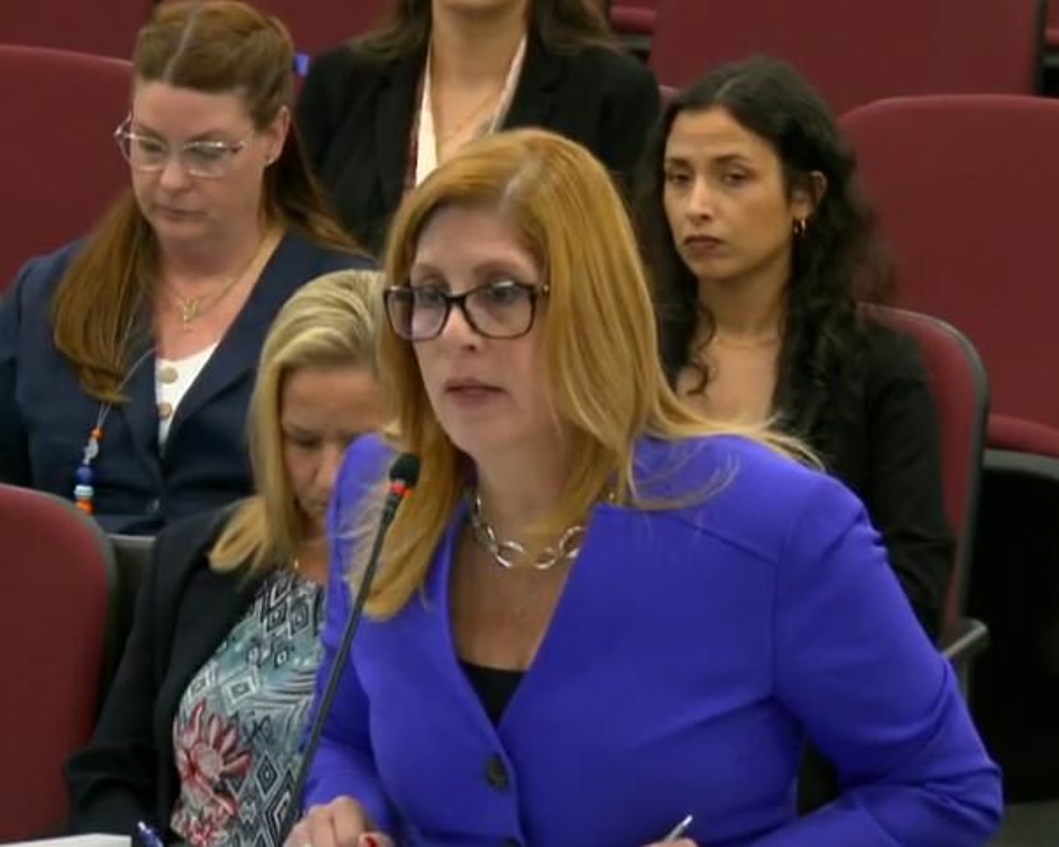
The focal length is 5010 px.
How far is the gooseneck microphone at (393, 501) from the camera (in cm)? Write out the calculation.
Opposite edges: (408, 452), (286, 837)
Physical size across the view ~ 24.5 cm
Size in pixels = sqrt((408 - 286)**2 + (837 - 452)**2) = 404 px
Distance = focal length * physical size / size in pixels = 5010 * 24.5 / 404 = 303.8 cm
